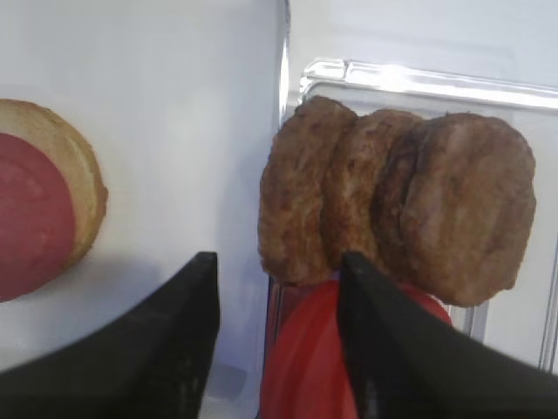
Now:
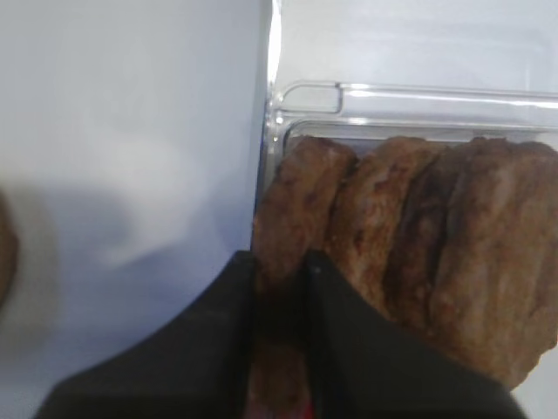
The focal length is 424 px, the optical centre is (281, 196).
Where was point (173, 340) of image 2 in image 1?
on the gripper
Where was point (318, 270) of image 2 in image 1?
on the gripper
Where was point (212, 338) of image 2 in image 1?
on the gripper
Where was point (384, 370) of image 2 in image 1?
on the gripper
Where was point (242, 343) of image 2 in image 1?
on the gripper
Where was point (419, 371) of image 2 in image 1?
on the gripper
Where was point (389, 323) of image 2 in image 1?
on the gripper
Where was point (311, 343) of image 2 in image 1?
on the gripper
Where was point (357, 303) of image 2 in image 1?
on the gripper
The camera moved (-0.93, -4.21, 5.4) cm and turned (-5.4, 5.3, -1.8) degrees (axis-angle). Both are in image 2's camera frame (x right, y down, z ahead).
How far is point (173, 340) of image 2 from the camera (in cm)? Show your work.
In image 1: it moves with the camera, so can't triangulate
Depth by eye ≈ 7.2 cm
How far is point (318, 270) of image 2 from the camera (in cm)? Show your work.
In image 1: it moves with the camera, so can't triangulate
Depth by eye ≈ 10.4 cm
